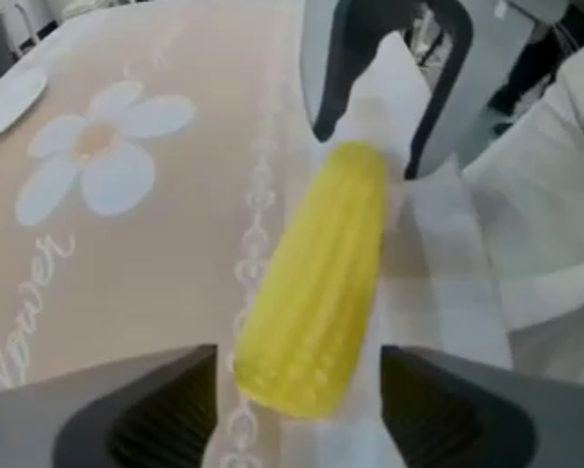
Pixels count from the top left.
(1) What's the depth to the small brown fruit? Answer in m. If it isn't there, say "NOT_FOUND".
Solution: NOT_FOUND
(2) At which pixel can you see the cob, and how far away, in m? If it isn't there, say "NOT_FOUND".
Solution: [315, 281], 0.11 m
